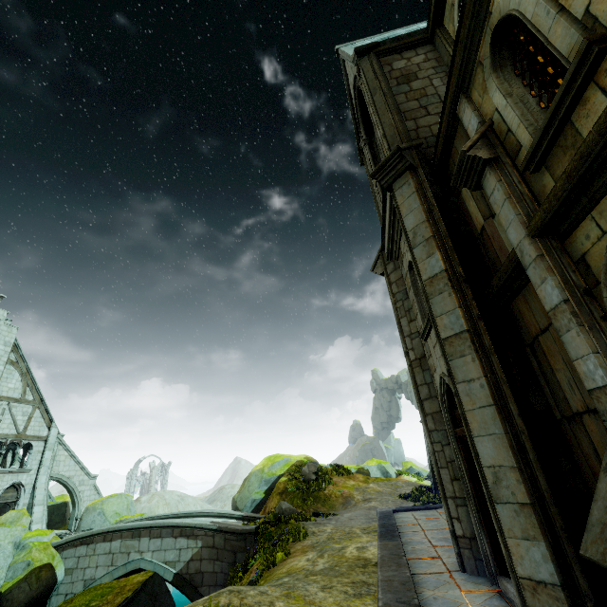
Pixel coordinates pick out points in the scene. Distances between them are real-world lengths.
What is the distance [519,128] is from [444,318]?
2988 millimetres

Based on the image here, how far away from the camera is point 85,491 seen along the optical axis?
83.2 ft

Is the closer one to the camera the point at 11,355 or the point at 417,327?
the point at 417,327

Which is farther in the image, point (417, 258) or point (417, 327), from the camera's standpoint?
point (417, 327)

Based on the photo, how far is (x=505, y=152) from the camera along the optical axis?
464 centimetres

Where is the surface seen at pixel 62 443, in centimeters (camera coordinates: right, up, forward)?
(-1916, -1111, 2409)

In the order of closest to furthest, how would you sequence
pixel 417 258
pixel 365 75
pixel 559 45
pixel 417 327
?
pixel 559 45
pixel 417 258
pixel 417 327
pixel 365 75

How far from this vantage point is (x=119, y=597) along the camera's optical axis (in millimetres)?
6617

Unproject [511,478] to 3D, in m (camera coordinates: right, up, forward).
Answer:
(2.83, -2.38, 4.13)

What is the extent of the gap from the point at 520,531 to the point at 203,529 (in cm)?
1572

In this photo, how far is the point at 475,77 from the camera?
5.17 m

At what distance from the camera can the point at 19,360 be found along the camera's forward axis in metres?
22.2

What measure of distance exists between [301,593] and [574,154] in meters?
8.79

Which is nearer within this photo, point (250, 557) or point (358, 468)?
point (250, 557)

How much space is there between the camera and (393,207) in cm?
814

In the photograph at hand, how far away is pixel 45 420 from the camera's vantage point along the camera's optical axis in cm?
2323

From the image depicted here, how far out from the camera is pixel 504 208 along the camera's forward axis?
4496mm

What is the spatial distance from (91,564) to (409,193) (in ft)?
72.7

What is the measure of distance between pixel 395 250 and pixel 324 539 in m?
11.1

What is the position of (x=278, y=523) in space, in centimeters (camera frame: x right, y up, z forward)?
(-124, -1084, 1498)

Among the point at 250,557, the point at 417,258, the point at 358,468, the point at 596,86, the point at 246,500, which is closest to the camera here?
the point at 596,86

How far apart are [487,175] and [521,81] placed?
1.25 metres

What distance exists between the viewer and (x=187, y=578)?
14273mm
